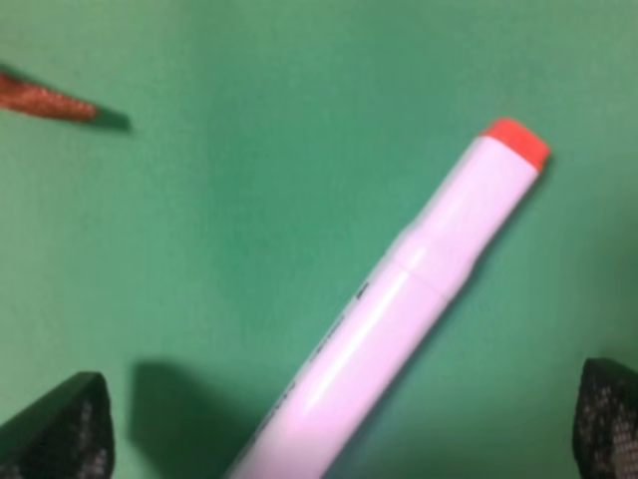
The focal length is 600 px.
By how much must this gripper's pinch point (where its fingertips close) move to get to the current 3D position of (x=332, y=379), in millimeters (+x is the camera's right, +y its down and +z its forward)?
(-1, -2, 6)

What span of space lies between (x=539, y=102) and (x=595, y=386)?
6.2 centimetres

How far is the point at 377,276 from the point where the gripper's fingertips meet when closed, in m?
0.026

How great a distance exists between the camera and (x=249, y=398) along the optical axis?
0.139 metres

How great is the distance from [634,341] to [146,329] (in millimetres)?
114

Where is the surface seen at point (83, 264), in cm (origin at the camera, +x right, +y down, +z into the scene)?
(-5.2, 0.5, 13.4)

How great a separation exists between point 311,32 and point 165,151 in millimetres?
41

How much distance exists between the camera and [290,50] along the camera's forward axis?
0.130 meters

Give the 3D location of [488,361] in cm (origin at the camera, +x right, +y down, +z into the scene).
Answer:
(4.0, 2.8, 14.2)

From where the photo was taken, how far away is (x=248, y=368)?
0.455ft

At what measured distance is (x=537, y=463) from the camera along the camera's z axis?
146 millimetres

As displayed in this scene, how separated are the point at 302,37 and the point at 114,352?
0.267 ft

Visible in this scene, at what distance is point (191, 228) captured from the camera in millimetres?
134

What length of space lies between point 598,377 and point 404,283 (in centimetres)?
3.9

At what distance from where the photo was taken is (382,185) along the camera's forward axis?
135 millimetres

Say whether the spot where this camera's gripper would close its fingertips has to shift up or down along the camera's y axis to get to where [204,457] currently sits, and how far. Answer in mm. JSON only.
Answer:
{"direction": "down", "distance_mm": 19}

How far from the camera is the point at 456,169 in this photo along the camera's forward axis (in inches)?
5.04

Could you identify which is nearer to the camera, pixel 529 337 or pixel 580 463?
pixel 580 463

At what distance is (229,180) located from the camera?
133 millimetres

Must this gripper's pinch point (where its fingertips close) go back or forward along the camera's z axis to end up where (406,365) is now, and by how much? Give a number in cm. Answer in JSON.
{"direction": "forward", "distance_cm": 2.1}

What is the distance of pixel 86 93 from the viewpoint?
12.9 cm

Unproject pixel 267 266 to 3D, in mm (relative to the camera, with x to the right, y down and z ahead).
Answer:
(-11, 5, 136)
